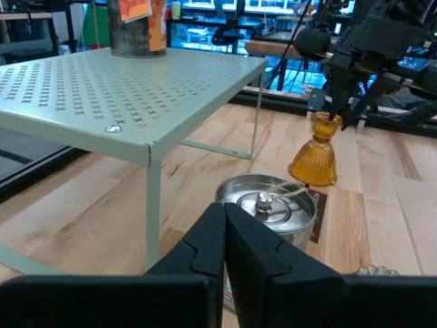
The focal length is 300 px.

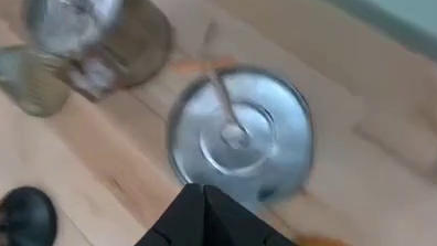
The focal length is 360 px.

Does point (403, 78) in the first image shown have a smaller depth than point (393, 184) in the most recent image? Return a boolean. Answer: False
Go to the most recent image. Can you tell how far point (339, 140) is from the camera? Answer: 25.4 centimeters.
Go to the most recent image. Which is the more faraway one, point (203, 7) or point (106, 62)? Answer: Point (203, 7).
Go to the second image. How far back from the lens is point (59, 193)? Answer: 30.1 centimeters.
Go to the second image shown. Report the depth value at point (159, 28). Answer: 27.4 centimeters.
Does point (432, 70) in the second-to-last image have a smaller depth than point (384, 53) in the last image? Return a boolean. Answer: False
